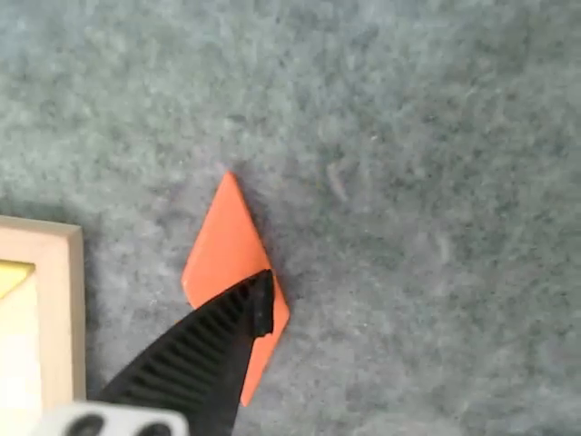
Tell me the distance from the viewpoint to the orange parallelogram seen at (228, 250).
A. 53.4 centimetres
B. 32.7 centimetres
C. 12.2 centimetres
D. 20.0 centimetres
C. 12.2 centimetres
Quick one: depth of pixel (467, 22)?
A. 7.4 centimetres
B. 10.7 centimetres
B. 10.7 centimetres
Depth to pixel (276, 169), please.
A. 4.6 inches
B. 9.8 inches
A. 4.6 inches
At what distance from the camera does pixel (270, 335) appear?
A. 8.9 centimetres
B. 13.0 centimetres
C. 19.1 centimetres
B. 13.0 centimetres
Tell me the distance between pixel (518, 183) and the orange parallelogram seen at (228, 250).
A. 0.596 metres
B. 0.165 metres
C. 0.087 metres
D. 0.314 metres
C. 0.087 metres
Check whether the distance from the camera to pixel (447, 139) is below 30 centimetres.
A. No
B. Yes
B. Yes
